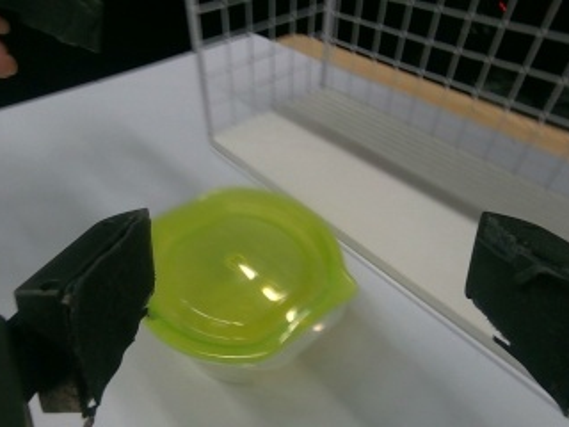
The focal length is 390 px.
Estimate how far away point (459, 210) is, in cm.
28.4
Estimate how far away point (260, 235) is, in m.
0.209
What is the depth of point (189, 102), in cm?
43.5
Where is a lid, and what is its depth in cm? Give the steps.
Location: (255, 280)
Edges: (145, 321), (328, 229)
Apparent span = sqrt((328 - 145)^2 + (321 - 229)^2) = 205 px
Physical span ≈ 9.9 cm
Depth = focal length * physical span / apparent span = 390 * 9.9 / 205 = 18.8 cm
